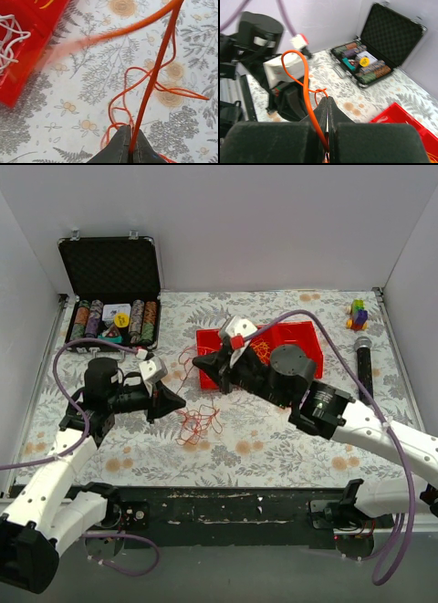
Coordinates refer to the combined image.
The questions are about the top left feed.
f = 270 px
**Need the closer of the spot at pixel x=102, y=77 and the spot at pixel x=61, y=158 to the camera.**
the spot at pixel x=61, y=158

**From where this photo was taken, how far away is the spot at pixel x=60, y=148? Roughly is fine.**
33 centimetres

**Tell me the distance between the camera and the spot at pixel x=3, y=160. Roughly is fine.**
32 centimetres

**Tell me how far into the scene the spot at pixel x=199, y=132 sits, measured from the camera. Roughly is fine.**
36 centimetres

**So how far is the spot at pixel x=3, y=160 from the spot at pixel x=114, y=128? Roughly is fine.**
14 centimetres

